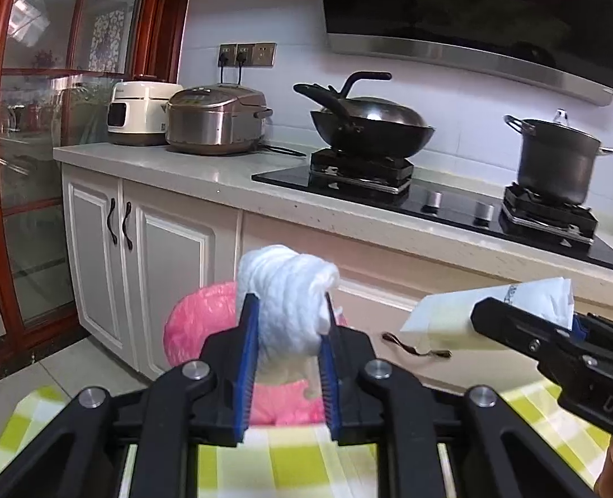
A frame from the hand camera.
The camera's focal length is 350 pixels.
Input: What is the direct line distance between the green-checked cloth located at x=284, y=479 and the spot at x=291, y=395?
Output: ~3.9 inches.
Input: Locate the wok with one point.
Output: x=371, y=126
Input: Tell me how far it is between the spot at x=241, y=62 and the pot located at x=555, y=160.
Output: ~43.4 inches.
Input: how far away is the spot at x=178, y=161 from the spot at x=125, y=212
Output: ~7.6 inches.
